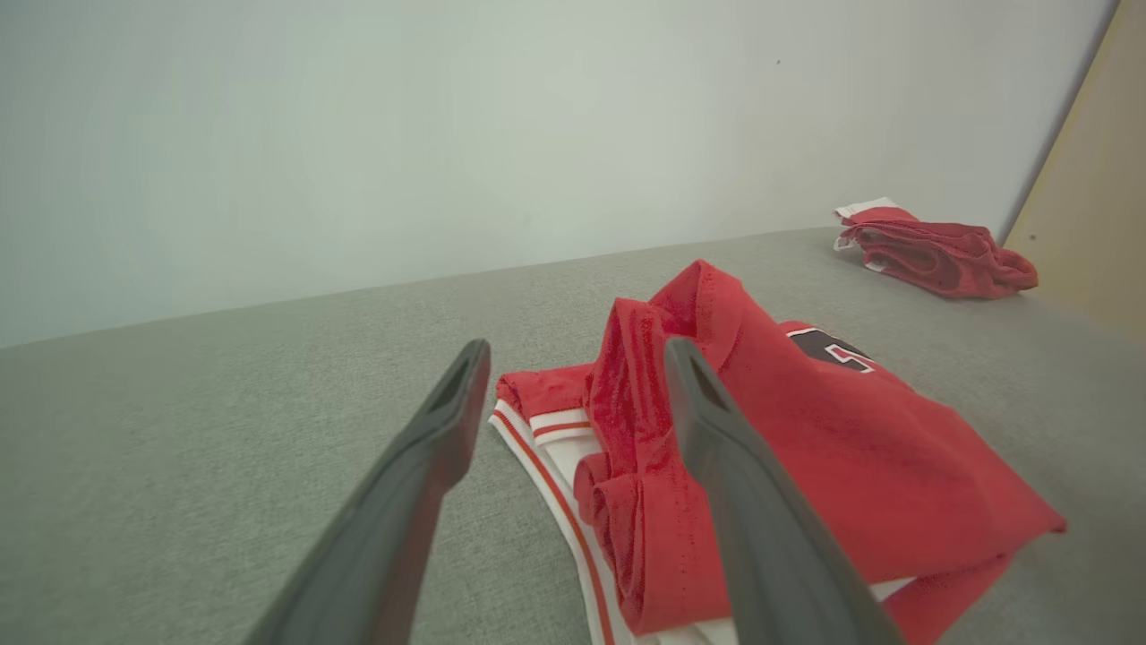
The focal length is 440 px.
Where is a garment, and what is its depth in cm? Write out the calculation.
Location: (949, 258)
Opposite edges: (848, 227), (1037, 283)
Size in the image = sqrt((1037 - 848)**2 + (283 - 227)**2) = 197 px
Real size ~ 18.2 cm
Distance from the camera = focal length * real size / size in the image = 440 * 18.2 / 197 = 40.6 cm
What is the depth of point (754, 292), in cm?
38.8
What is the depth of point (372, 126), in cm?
47.8
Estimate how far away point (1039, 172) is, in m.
0.950
